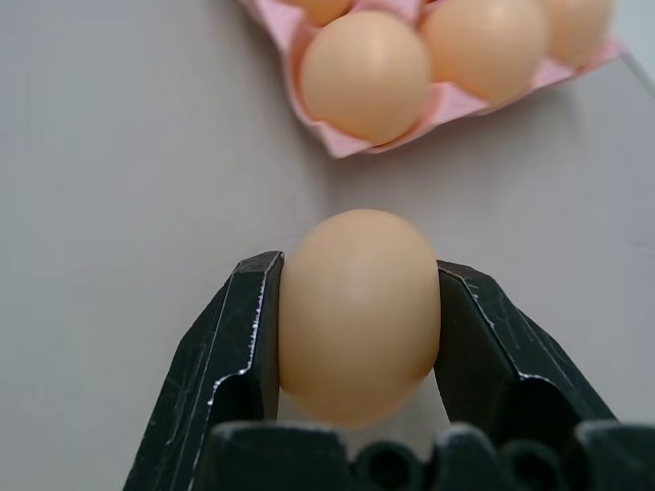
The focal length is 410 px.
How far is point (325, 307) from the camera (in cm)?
7.8
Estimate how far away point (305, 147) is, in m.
0.142
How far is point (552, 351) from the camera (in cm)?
6.4
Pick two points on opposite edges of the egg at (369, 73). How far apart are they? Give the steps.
Physical size: about 3.8 cm
Opposite edges: (308, 47), (425, 98)
Apparent size = sqrt((425 - 308)^2 + (98 - 47)^2) = 128 px
